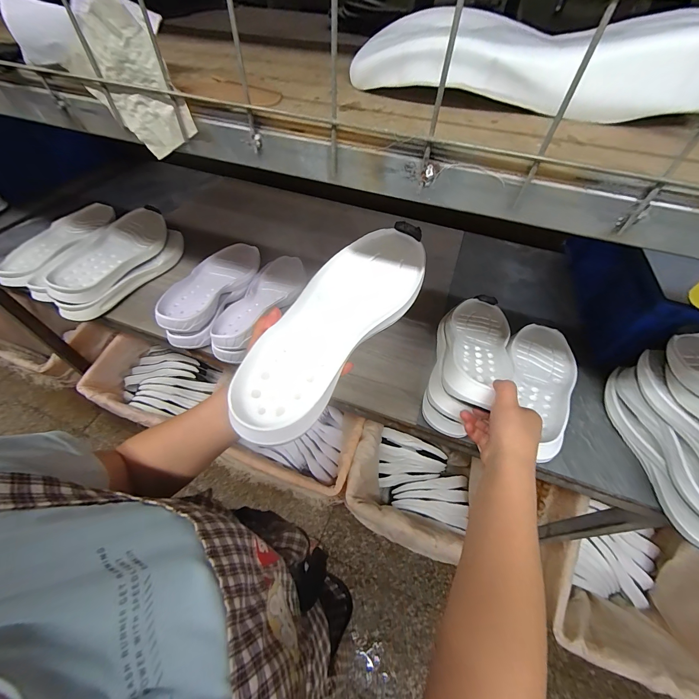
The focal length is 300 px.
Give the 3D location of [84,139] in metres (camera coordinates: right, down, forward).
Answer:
(-0.874, -0.694, 1.000)

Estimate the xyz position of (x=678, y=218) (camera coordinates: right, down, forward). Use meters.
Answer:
(0.201, -0.080, 0.186)

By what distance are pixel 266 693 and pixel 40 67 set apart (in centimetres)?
50.0

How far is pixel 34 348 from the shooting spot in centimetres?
124.1

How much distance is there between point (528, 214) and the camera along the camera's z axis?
0.211 meters

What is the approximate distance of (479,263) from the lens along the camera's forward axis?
793mm

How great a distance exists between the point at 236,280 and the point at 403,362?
38.6 cm

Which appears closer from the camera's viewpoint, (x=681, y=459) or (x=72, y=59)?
(x=72, y=59)

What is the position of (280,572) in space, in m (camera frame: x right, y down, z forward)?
(-0.072, 0.233, 0.317)

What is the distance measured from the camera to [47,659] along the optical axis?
148 mm

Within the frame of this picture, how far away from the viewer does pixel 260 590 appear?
0.264 m

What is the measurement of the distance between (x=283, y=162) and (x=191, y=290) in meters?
0.444

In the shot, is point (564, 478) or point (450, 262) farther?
point (450, 262)

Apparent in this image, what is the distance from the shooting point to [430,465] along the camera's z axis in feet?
3.693

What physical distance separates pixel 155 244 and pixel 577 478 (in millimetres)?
946

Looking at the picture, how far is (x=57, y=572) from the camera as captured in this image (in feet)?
0.561

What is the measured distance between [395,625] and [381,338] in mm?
1084

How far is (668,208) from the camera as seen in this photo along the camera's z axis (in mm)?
184

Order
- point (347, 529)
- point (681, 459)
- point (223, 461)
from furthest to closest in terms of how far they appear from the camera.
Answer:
point (347, 529), point (223, 461), point (681, 459)

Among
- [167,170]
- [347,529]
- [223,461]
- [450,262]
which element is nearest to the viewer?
[450,262]

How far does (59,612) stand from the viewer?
0.159m

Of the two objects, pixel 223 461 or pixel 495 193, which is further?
pixel 223 461

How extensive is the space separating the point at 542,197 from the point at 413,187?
0.280 feet
